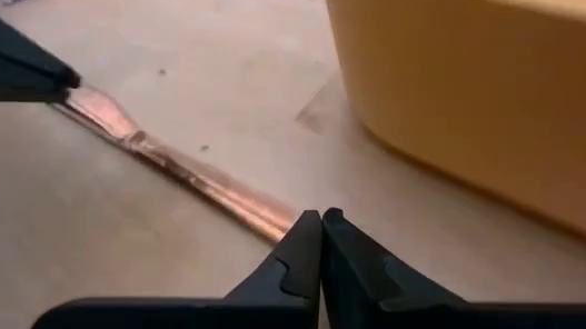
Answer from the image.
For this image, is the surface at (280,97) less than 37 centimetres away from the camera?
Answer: Yes
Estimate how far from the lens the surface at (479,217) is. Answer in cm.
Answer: 12.8
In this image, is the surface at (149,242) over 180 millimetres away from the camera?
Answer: No
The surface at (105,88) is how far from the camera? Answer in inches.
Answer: 7.6
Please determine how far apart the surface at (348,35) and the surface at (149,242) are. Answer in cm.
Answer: 10.4
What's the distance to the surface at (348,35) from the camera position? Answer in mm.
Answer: 105
